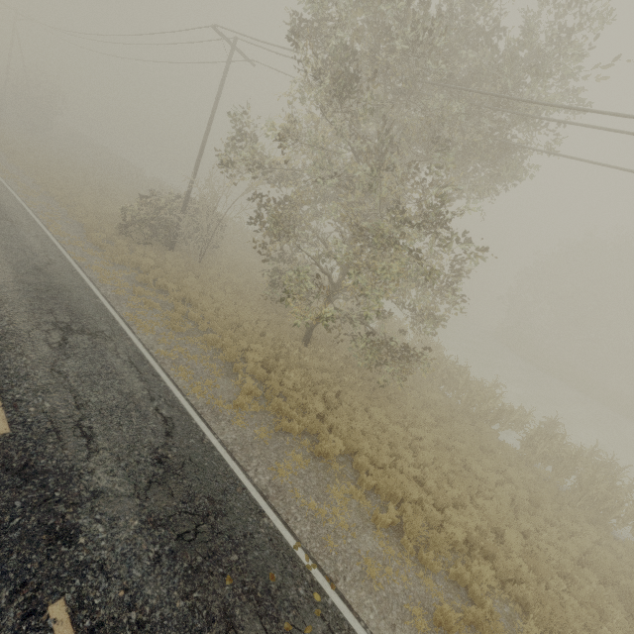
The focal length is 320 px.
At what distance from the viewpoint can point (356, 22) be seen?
8.07 metres

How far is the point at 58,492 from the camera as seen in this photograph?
5.67m

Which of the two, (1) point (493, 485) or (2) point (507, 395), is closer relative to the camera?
(1) point (493, 485)

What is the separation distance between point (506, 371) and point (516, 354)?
1008cm

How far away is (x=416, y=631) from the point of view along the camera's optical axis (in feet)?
20.4

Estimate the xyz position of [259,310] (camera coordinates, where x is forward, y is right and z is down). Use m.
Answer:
(17.17, -3.14, -0.35)

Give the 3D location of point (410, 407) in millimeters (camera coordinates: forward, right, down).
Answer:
(13484, 3982, 3856)

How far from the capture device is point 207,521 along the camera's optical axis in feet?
20.6

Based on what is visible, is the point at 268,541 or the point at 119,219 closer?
the point at 268,541

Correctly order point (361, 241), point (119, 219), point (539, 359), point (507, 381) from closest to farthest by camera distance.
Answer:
point (361, 241) → point (119, 219) → point (507, 381) → point (539, 359)

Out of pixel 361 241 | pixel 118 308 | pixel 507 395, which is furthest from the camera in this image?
pixel 507 395

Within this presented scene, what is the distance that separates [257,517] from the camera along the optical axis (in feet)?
22.3

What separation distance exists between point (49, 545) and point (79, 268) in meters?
11.8

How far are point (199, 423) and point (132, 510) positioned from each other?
274cm

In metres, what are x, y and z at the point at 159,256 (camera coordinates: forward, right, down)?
(18.39, -9.11, -3.53)

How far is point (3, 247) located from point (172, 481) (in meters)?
12.5

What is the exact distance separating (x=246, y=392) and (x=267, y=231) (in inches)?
241

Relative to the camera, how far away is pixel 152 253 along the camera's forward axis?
1775 centimetres

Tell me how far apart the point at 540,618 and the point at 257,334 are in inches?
463

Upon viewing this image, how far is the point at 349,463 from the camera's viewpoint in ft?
31.7

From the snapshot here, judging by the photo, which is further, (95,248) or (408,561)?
(95,248)
